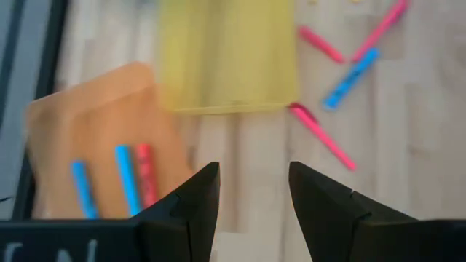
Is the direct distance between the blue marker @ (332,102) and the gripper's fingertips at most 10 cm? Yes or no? no
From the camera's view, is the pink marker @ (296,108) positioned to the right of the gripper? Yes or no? yes
